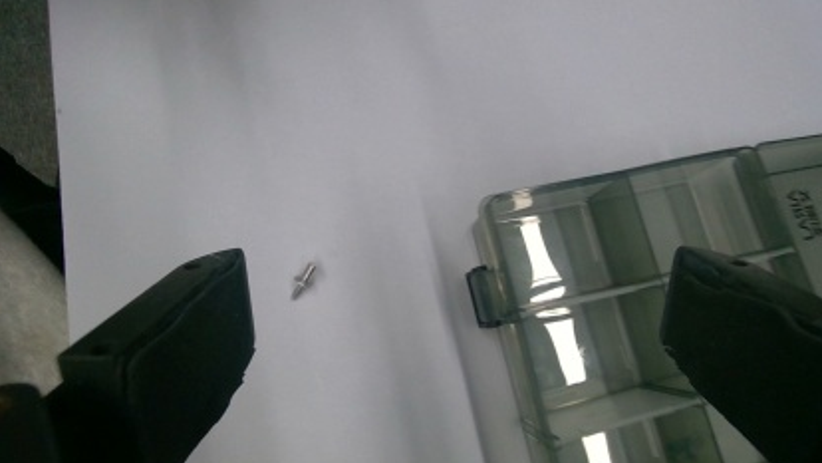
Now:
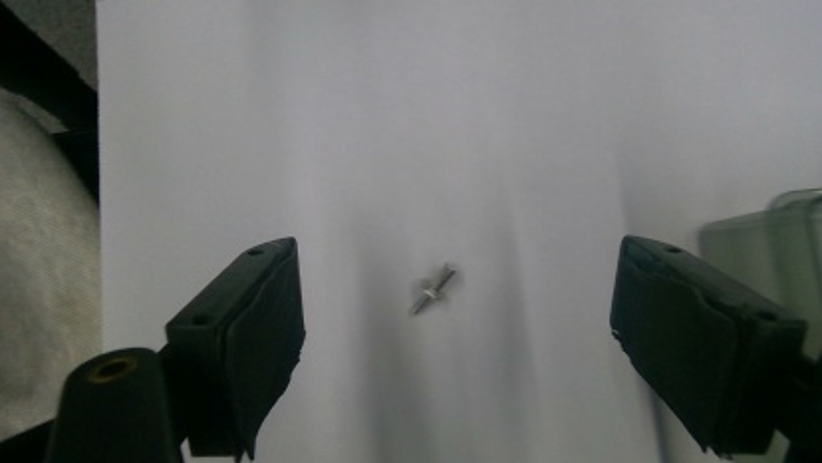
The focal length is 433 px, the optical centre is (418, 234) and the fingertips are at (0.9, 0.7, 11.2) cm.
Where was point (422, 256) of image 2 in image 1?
[296, 257]
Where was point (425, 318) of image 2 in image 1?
[301, 302]
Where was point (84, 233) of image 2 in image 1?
[43, 282]
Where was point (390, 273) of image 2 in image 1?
[273, 271]
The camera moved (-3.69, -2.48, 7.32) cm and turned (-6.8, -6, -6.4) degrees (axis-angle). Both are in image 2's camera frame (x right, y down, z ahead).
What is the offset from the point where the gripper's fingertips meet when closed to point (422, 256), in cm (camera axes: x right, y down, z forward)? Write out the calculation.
Match in image 1: (296, 257)
Lens distortion: small
Corrected for the turn = (296, 257) rotated by (6.8, 6, 6.4) degrees = (345, 195)
Parallax in x = 345 - 422 = -77 px
Pixels from centre = 345 - 418 = -73 px
Depth = (focal length * move right - pixels from centre * move ahead) / parallax = (433 * (-3.69) - (-73) * 7.32) / (-77) = (-1597.77 - (-534.36)) / (-77) = -1063.41 / (-77) = 13.8 cm
Right of the camera = (x - centre x) * depth / focal length = (422 - 418) * 13.8 / 433 = 0.1 cm
Down from the camera = (y - centre y) * depth / focal length = (256 - 234) * 13.8 / 433 = 0.7 cm
Offset = (right, down, depth) - fingertips = (0.1, 0.7, 13.8) - (0.9, 0.7, 11.2) = (-0.8, 0.0, 2.6) cm
Between the fingers? no
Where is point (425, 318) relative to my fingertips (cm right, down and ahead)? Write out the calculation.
Match in image 1: (301, 302)
Lens distortion: small
Corrected for the turn = (301, 302) rotated by (6.8, 6, 6.4) degrees = (346, 239)
Parallax in x = 346 - 425 = -79 px
Pixels from centre = 346 - 418 = -72 px
Depth = (focal length * move right - pixels from centre * move ahead) / parallax = (433 * (-3.69) - (-72) * 7.32) / (-79) = (-1597.77 - (-527.04)) / (-79) = -1070.73 / (-79) = 13.6 cm
Right of the camera = (x - centre x) * depth / focal length = (425 - 418) * 13.6 / 433 = 0.2 cm
Down from the camera = (y - centre y) * depth / focal length = (318 - 234) * 13.6 / 433 = 2.6 cm
Offset = (right, down, depth) - fingertips = (0.2, 2.6, 13.6) - (0.9, 0.7, 11.2) = (-0.7, 1.9, 2.4) cm
Between the fingers? no
